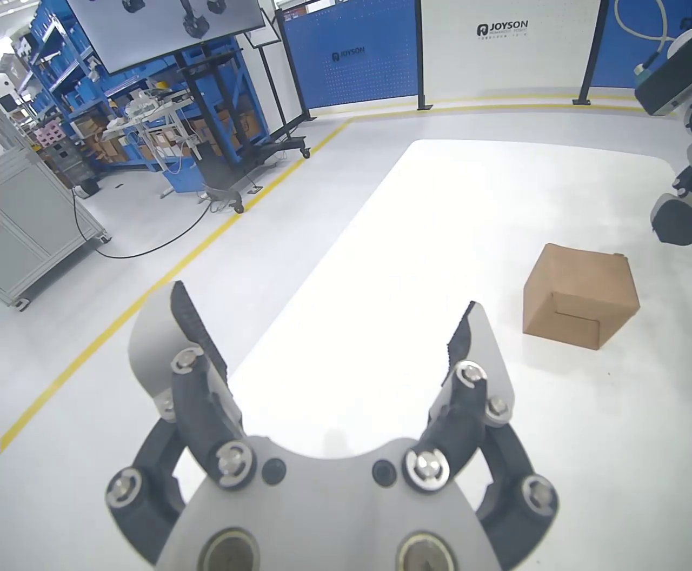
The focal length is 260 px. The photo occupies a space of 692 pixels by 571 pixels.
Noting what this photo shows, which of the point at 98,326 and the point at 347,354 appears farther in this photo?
the point at 98,326

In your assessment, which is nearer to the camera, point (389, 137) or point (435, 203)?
point (435, 203)

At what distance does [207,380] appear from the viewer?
79mm

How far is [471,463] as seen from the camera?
0.778 ft

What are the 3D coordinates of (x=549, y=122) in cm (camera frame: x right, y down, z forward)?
(175.5, -134.7, 193.5)

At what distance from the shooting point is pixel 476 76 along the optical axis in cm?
233.6

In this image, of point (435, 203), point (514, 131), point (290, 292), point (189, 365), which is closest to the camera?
point (189, 365)

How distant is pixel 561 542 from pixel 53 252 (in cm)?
323.0

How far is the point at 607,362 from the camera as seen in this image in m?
0.269

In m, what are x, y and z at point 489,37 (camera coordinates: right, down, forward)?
(1.387, -2.214, 2.066)

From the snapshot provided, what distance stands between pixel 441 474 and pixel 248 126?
11.073ft

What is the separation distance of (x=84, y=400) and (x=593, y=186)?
199.4 centimetres

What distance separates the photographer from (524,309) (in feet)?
1.088

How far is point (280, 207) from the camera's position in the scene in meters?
1.974

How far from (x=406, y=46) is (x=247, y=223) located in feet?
7.840

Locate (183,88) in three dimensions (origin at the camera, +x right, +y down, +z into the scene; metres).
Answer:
(-1.216, -1.658, 2.016)

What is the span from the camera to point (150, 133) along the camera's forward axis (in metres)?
2.658

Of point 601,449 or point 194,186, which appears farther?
point 194,186

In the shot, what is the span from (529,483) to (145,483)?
9.9 cm

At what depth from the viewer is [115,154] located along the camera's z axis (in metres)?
4.006

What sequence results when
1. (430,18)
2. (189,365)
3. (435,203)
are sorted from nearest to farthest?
(189,365)
(435,203)
(430,18)

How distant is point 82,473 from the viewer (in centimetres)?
92.7

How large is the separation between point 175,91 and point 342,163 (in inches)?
59.40
